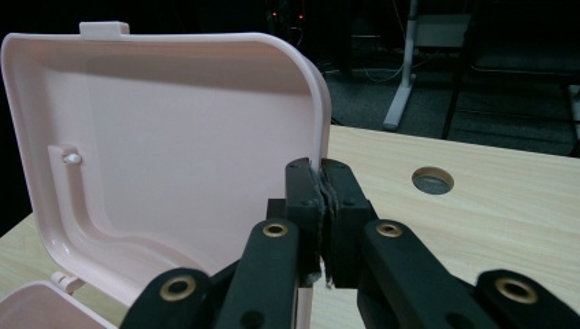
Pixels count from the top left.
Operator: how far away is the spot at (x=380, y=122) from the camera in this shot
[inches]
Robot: 59.4 inches
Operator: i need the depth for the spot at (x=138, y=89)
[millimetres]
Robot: 186 millimetres
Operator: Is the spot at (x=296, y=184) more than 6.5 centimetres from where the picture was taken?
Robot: Yes
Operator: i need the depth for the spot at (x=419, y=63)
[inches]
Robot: 68.2 inches
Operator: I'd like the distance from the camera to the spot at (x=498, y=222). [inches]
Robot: 12.8 inches
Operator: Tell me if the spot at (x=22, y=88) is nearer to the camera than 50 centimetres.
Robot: Yes
